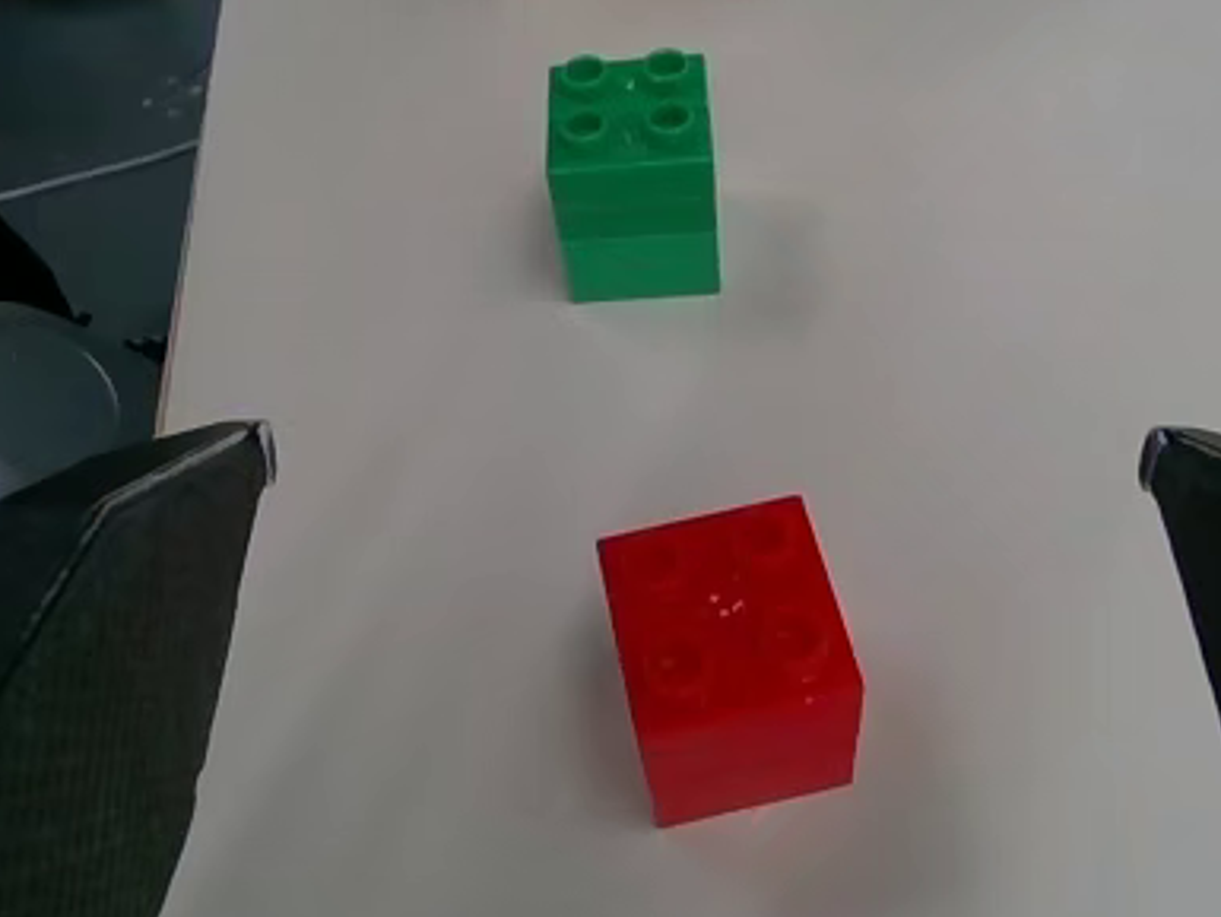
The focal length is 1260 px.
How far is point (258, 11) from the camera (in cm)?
32.4
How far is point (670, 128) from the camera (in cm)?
21.4
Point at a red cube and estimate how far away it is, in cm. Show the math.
Location: (731, 655)
Endpoints: (625, 684), (848, 635)
Span in the image = sqrt((848 - 625)^2 + (684 - 635)^2) = 228 px
Physical span ≈ 2.8 cm
Depth = focal length * physical span / span in the image = 1260 * 2.8 / 228 = 15.5 cm
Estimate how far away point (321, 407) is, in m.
0.237
